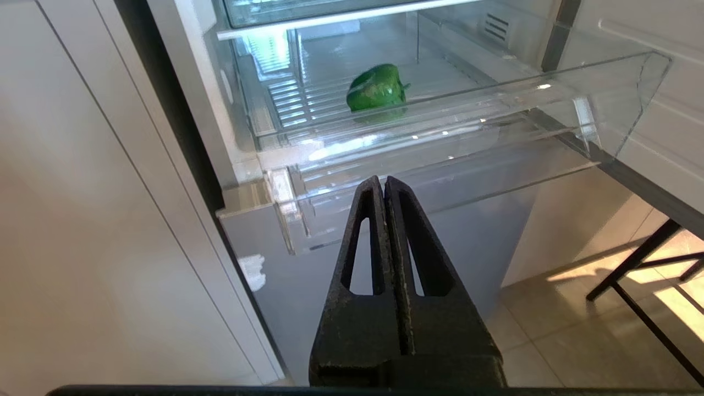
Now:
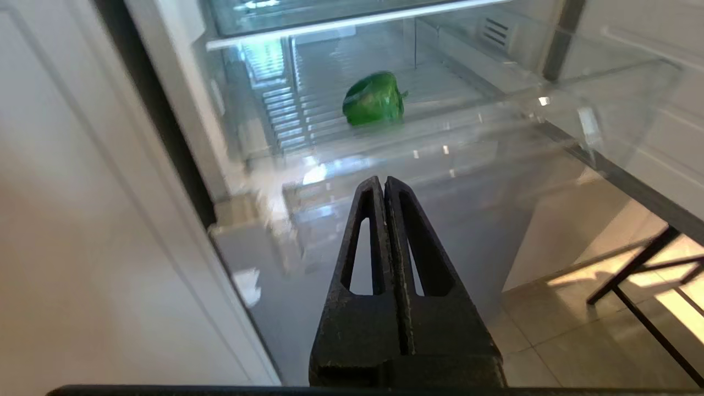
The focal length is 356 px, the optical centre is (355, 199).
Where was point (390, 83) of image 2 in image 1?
[393, 76]
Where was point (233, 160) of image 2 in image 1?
[241, 148]
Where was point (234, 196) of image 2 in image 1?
[241, 182]
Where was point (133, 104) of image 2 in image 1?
[146, 92]
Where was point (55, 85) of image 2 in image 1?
[73, 72]
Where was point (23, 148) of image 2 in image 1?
[43, 133]
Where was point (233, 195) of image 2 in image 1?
[240, 182]
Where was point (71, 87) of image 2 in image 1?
[89, 75]
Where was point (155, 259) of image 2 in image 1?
[164, 244]
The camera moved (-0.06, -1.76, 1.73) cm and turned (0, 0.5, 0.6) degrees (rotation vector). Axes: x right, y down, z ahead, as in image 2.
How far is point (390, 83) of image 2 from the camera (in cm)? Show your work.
Match in image 1: (393, 76)
Lens distortion: small
Without the rotation = (393, 76) rotated by (0, -0.5, -0.6) degrees = (389, 76)
Parallax in y = 76 - 83 = -7 px, too small to triangulate
Depth ≈ 48.6 cm
